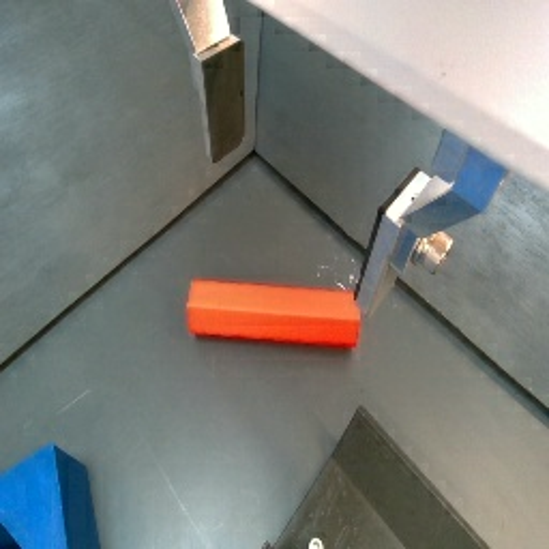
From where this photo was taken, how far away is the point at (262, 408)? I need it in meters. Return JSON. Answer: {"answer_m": 0.290}
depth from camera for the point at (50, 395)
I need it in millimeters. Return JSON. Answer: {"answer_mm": 297}
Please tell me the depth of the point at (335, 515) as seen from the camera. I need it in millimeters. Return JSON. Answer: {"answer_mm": 246}
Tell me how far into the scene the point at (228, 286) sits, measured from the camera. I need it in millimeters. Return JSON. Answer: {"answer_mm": 302}
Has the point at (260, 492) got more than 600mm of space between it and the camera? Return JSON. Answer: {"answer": false}
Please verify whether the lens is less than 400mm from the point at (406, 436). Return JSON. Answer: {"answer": true}
